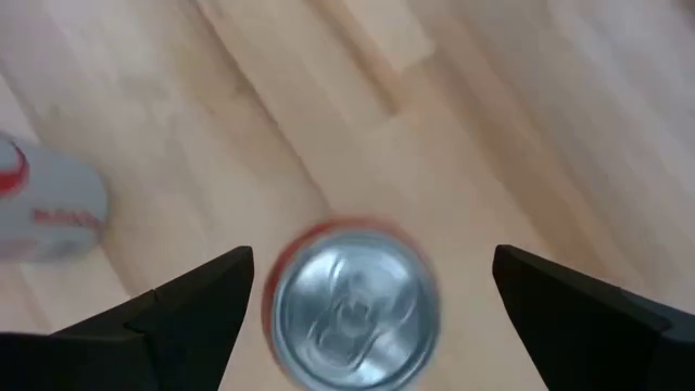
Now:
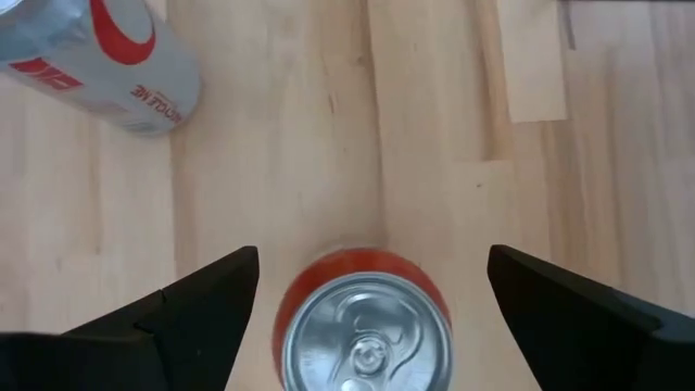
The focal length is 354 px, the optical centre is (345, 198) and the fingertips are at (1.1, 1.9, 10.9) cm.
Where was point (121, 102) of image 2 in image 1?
[27, 236]
